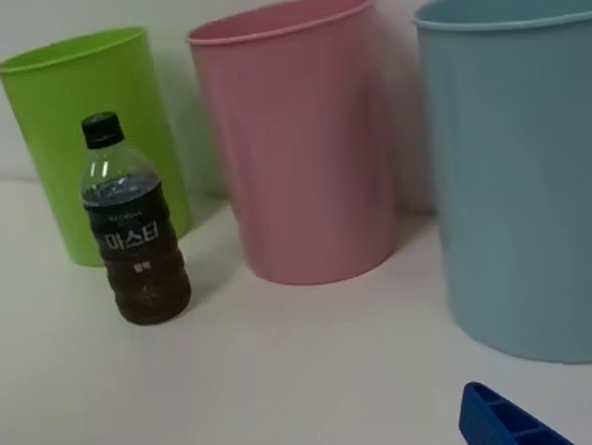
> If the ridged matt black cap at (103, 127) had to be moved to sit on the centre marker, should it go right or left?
right
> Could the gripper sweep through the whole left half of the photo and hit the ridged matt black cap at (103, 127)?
yes
